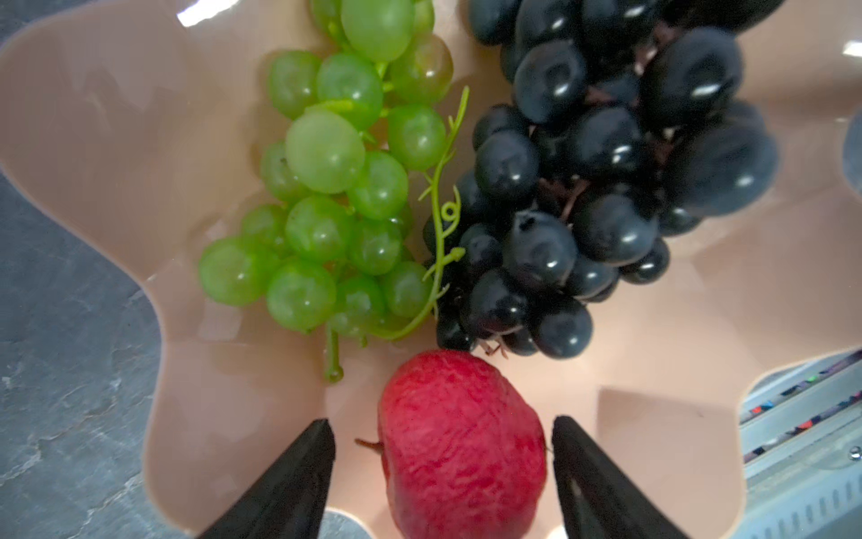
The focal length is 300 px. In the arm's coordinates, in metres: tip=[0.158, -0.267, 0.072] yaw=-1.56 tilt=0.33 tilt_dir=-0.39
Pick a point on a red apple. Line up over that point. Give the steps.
Red apple: at (462, 443)
Going straight down, the gripper lands at: (432, 440)
Offset right in the picture ≈ 0.006 m
Offset up in the picture ≈ 0.011 m
Picture right, in the arm's axes = (cos(yaw), sin(yaw)) = (cos(-1.56), sin(-1.56)) = (0.011, -1.000)
Picture up, in the arm's axes = (-sin(yaw), cos(yaw)) = (1.000, 0.011)
Move = offset right · picture right + offset up · picture up = 0.006 · (0.011, -1.000) + 0.011 · (1.000, 0.011) = (0.011, -0.006) m
Goal = tip + move = (0.158, -0.267) + (0.011, -0.006) = (0.169, -0.273) m
Distance to move = √(0.011² + (-0.006)²) = 0.013 m
Lined up before moving (within 0.02 m)? 0.013 < 0.02, so yes
